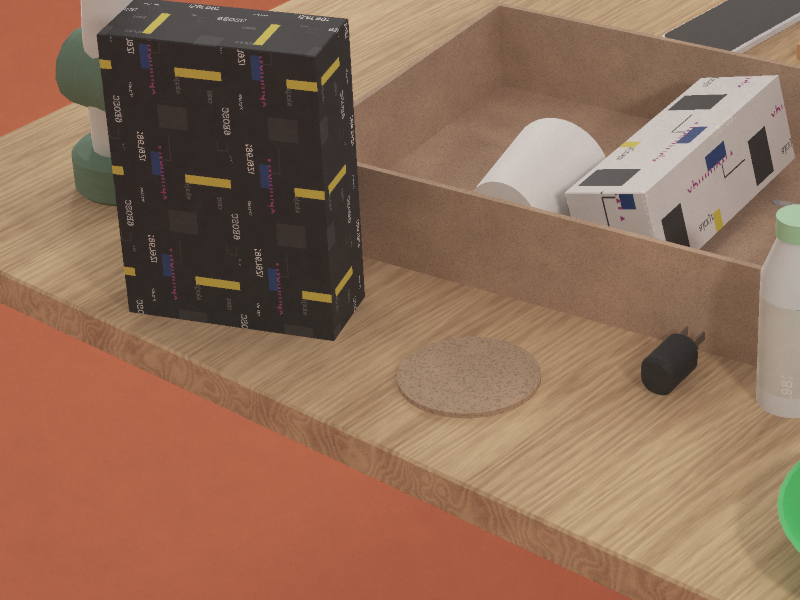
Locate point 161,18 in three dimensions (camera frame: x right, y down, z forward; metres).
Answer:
(-0.161, -0.190, 1.602)

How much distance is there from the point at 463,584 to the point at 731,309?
1196 mm

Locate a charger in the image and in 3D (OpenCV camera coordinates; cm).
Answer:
(670, 362), at (17.7, 4.1, 155.6)

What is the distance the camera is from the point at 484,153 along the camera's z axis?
6.163 feet

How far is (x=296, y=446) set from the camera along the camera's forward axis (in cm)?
298.9

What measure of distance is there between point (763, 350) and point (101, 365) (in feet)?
5.798

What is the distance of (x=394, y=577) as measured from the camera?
2.745 m

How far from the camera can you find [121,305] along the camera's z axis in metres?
1.703

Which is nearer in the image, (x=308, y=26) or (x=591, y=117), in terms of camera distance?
(x=308, y=26)

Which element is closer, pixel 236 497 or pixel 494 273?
pixel 494 273

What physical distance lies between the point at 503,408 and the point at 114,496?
4.681 ft

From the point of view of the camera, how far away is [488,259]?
1.683m

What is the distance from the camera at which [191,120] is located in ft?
5.230

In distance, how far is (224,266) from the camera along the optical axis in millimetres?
1646

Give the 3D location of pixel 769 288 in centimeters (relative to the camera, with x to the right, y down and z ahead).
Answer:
(23.4, -0.7, 150.2)

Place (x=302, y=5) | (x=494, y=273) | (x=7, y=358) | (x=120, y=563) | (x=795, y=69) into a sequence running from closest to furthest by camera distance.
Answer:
(x=494, y=273), (x=795, y=69), (x=302, y=5), (x=120, y=563), (x=7, y=358)

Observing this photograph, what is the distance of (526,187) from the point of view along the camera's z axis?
1681mm

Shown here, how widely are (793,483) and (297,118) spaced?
1.336 ft
